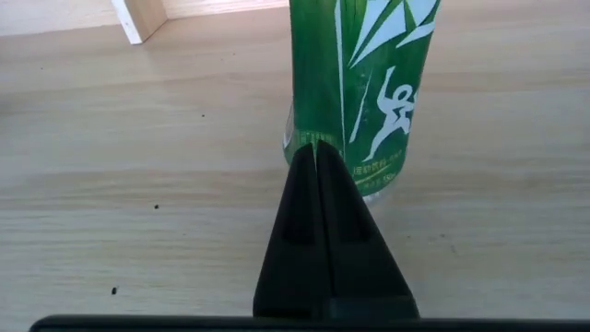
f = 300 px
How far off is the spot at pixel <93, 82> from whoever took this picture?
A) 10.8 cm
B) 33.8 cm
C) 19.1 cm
B) 33.8 cm
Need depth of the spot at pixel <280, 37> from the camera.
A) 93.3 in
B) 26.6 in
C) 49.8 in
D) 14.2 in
D) 14.2 in
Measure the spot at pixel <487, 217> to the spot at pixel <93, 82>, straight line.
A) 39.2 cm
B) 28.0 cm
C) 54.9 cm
A) 39.2 cm
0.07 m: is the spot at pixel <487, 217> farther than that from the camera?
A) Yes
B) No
A) Yes
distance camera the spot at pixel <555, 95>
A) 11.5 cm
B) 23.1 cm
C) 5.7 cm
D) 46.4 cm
B) 23.1 cm
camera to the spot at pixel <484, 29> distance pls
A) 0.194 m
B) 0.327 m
B) 0.327 m
